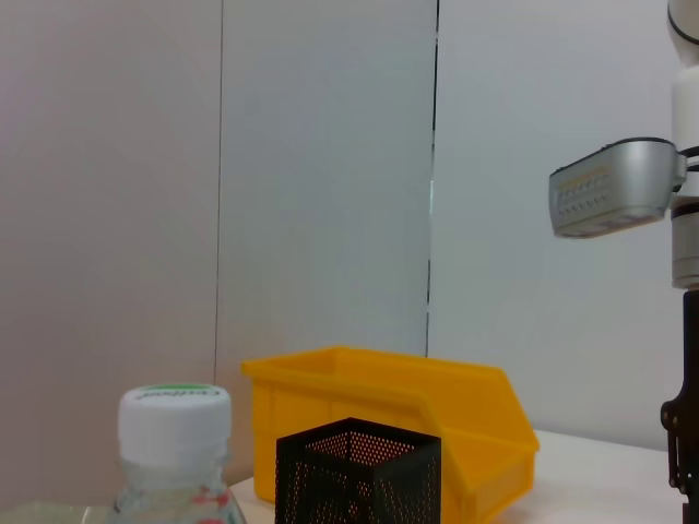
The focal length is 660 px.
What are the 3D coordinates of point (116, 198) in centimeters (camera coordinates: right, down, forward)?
(-17.6, -5.2, 52.3)

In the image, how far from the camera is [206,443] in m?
0.193

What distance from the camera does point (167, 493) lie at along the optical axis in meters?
0.190

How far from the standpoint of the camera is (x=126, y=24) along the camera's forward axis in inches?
20.67

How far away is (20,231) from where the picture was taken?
464 mm

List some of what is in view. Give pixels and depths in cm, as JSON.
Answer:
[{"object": "pen holder", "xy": [356, 474], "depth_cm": 35.4}, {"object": "trash can", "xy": [382, 393], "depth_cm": 49.2}]

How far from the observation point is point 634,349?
79.6cm

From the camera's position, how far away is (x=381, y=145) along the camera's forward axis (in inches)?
32.39

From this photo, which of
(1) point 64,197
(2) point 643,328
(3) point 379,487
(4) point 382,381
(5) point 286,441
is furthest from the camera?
(2) point 643,328

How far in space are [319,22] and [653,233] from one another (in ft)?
1.488

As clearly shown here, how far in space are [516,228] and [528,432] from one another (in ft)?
1.200

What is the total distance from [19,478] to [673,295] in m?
0.690

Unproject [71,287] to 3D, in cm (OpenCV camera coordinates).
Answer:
(-20.0, 1.7, 49.5)

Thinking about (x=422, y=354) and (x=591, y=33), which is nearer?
(x=591, y=33)

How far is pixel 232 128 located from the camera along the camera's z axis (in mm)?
619

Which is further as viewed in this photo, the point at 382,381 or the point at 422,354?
the point at 422,354

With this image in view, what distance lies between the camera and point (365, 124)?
2.600ft

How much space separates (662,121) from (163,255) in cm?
58.9
